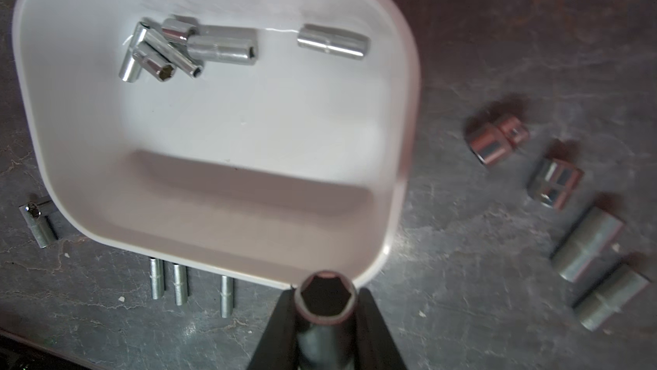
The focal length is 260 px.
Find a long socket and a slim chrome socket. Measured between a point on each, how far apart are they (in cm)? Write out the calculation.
Long socket: pixel (154, 282), depth ≈ 26.7 cm
Slim chrome socket: pixel (333, 41), depth ≈ 17.8 cm
Difference across the image ≈ 26.3 cm
Depth difference = 26.7 − 17.8 = 8.9 cm
Total distance = √(difference across the image² + depth difference²) = √(26.3² + 8.9²) = 27.8 cm
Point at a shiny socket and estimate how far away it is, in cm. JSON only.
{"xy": [599, 227], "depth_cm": 16.3}
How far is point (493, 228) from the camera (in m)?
0.19
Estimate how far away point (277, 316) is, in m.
0.08
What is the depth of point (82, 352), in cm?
34.3
